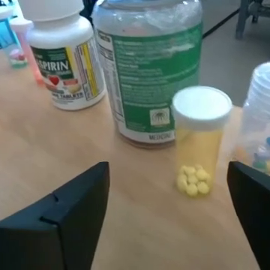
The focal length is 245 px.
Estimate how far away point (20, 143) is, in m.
0.188
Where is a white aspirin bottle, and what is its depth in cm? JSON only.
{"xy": [65, 63], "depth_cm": 18.3}
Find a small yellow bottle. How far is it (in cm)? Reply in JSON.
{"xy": [199, 140], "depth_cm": 11.7}
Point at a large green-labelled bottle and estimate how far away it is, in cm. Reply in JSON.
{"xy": [149, 68], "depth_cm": 12.9}
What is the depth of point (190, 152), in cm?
12.7
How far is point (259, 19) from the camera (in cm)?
304.9
